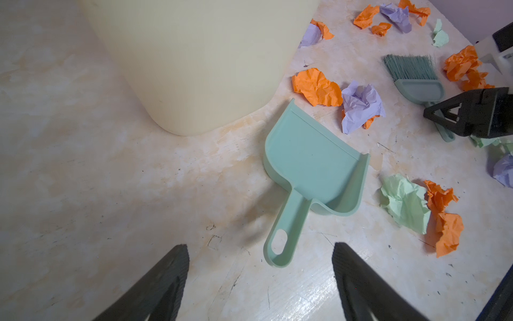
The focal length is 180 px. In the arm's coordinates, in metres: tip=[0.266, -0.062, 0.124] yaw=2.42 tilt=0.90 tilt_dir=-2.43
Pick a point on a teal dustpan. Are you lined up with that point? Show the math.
Teal dustpan: at (314, 165)
Spot straight below the gripper: (239, 248)
Gap right in the picture: about 0.104 m
Gap up in the picture: about 0.100 m
Picture right, in the arm's axes = (cos(yaw), sin(yaw)) = (cos(2.42), sin(2.42)) = (-0.751, 0.661)
Picture up, in the arm's axes = (-sin(yaw), cos(yaw)) = (-0.661, -0.751)
Move = gap right * picture right + gap up * picture up = 0.104 * (-0.751, 0.661) + 0.100 * (-0.661, -0.751) = (-0.144, -0.006) m
Goal = tip + move = (0.266, -0.062) + (-0.144, -0.006) = (0.122, -0.068) m
Length of the move = sqrt((-0.144)^2 + (-0.006)^2) = 0.144 m
Lined up (within 0.02 m)? 0.144 >= 0.02, so no
